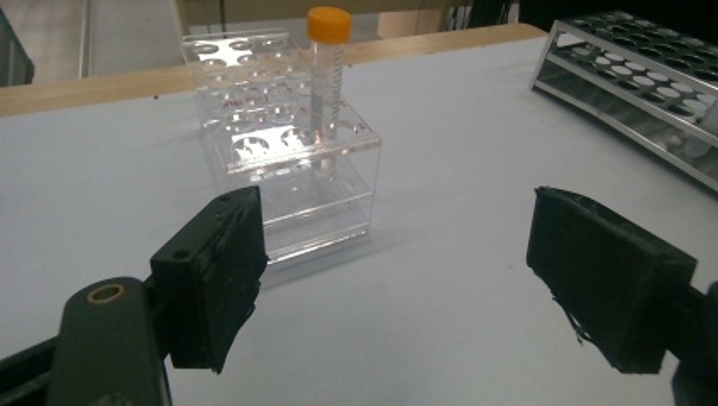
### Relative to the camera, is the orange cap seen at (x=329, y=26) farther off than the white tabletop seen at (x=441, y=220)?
no

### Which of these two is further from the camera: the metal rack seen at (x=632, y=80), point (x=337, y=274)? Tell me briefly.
Looks like the metal rack seen at (x=632, y=80).

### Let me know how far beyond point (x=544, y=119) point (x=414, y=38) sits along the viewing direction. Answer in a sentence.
Point (x=414, y=38) is 175 mm farther back.

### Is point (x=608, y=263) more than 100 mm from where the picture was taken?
no

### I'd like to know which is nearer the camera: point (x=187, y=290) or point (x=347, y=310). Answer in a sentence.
Point (x=187, y=290) is the nearer one.

